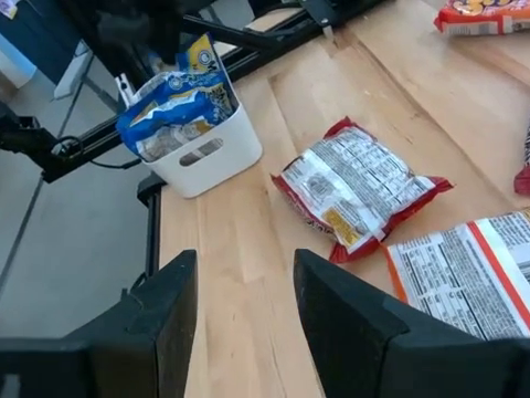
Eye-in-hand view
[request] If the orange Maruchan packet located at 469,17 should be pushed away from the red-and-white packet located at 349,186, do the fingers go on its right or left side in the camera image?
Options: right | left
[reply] left
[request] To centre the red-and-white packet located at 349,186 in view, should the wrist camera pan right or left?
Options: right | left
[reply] right
